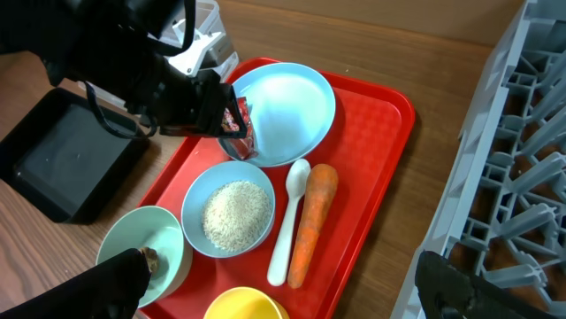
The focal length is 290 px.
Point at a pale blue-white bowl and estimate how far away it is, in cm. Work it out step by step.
Pixel: (233, 171)
Endpoints: (228, 161), (228, 257)
Size in pixels = 257 − 161 = 96 px
Real size ≈ 11.8 cm
Depth = focal length × real size / size in pixels = 290 × 11.8 / 96 = 35.6 cm
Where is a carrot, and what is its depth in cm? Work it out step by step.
Pixel: (323, 176)
Endpoints: (292, 287), (327, 165)
Size in pixels = √((327 − 292)² + (287 − 165)²) = 127 px
Real size ≈ 14.6 cm
Depth = focal length × real size / size in pixels = 290 × 14.6 / 127 = 33.3 cm
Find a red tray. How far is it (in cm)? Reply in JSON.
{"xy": [360, 147], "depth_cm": 38.6}
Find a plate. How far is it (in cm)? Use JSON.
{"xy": [286, 89], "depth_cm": 45.6}
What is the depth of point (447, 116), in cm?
38.0
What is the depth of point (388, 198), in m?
0.350
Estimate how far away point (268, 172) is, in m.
0.402
